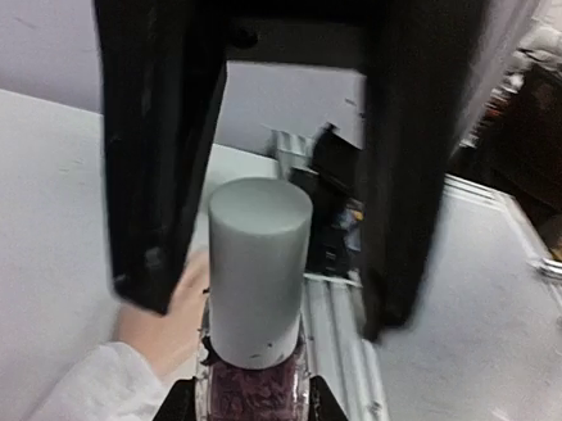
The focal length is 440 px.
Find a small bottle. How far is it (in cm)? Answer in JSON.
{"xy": [252, 375], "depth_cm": 7.6}
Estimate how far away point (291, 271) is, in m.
0.07
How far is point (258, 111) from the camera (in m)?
0.71
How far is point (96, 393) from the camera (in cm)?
27.8
